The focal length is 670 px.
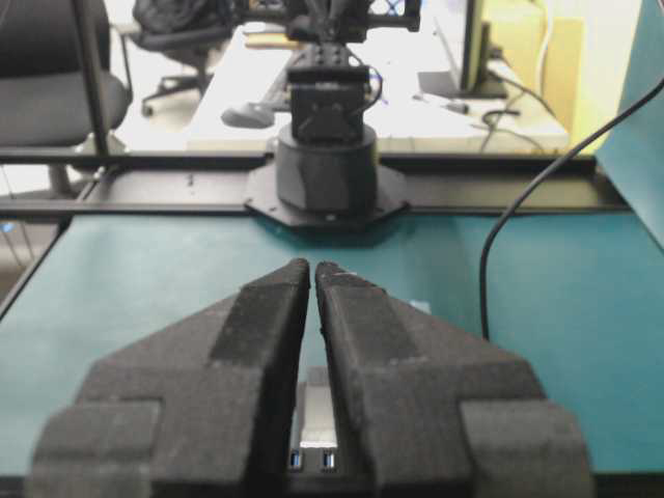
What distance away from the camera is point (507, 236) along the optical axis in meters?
0.795

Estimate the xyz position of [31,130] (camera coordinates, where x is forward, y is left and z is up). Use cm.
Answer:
(187.6, 82.6, 35.5)

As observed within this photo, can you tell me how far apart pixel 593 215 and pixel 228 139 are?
2.052 ft

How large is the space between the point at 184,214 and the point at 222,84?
705mm

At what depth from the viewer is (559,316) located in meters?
0.656

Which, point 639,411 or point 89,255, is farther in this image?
point 89,255

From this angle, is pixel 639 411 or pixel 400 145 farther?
pixel 400 145

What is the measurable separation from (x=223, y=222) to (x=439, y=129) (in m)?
0.599

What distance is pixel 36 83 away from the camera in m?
2.238

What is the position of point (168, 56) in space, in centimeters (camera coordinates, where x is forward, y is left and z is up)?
(350.0, 82.9, 104.5)

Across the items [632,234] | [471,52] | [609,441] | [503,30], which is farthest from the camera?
[503,30]

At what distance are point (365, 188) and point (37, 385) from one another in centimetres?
42.0

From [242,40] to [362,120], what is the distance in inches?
42.91

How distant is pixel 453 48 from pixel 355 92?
82.4 centimetres

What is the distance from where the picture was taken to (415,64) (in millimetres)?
1645

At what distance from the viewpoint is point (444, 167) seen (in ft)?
3.157

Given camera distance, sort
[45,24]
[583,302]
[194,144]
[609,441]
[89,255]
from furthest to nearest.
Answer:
[45,24] > [194,144] > [89,255] > [583,302] > [609,441]

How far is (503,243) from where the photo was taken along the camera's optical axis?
780mm

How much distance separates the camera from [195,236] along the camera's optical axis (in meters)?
0.777

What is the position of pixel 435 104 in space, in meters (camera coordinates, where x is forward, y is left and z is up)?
(1.387, -0.220, 0.316)

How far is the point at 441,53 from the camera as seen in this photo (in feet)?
5.740

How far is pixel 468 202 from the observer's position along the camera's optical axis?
86.6cm

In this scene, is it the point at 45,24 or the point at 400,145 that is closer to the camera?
the point at 400,145
